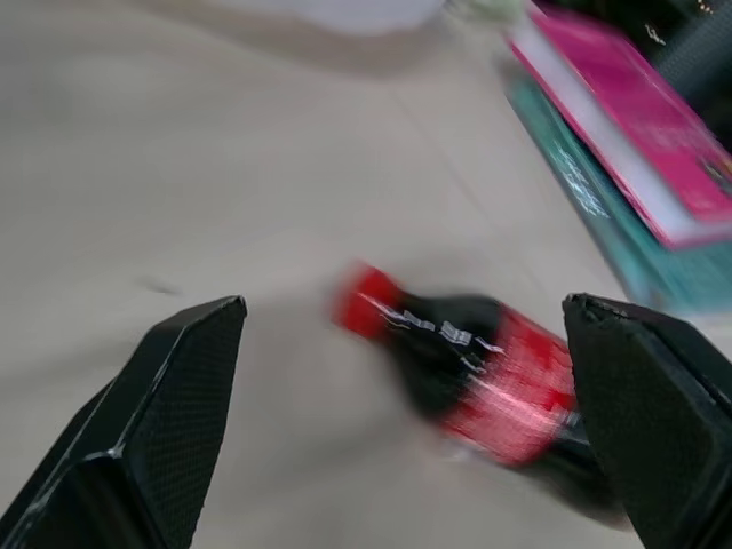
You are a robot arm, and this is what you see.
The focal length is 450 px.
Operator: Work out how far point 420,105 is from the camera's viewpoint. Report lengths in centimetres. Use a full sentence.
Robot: The camera sees point 420,105 at a depth of 33.8 centimetres.
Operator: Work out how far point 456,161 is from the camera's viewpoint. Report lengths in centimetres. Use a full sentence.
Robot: The camera sees point 456,161 at a depth of 31.7 centimetres.
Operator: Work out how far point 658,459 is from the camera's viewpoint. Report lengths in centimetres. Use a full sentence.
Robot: The camera sees point 658,459 at a depth of 6.8 centimetres.
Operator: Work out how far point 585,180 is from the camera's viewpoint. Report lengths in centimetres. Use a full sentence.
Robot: The camera sees point 585,180 at a depth of 34.5 centimetres.
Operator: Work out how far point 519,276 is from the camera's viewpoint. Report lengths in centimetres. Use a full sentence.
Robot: The camera sees point 519,276 at a depth of 27.2 centimetres.
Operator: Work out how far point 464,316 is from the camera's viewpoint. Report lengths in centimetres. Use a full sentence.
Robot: The camera sees point 464,316 at a depth of 18.3 centimetres.
